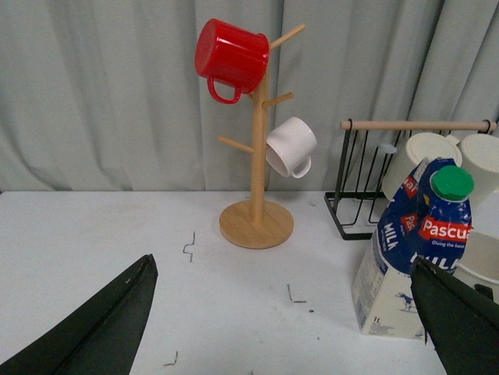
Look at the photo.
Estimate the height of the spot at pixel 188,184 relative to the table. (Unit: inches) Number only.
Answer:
0.8
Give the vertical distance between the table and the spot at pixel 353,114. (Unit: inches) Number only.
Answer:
6.5
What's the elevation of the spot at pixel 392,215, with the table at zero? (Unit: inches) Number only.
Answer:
5.2
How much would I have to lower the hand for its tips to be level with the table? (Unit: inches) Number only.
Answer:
10.3
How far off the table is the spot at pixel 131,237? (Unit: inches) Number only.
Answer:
0.0
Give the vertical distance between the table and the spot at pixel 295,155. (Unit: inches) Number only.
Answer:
5.3
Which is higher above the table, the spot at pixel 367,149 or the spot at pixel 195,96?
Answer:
spot at pixel 195,96
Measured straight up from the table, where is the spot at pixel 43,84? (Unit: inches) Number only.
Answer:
8.6
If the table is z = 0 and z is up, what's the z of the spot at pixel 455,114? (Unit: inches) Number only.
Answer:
6.7
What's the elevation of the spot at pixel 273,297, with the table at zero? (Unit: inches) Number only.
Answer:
0.0
